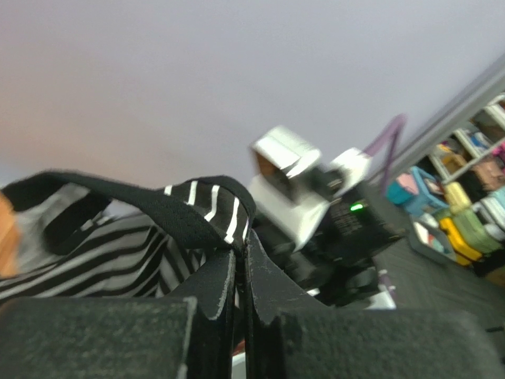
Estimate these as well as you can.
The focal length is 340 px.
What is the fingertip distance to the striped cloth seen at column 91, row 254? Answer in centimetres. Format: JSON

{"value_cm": 8.3}

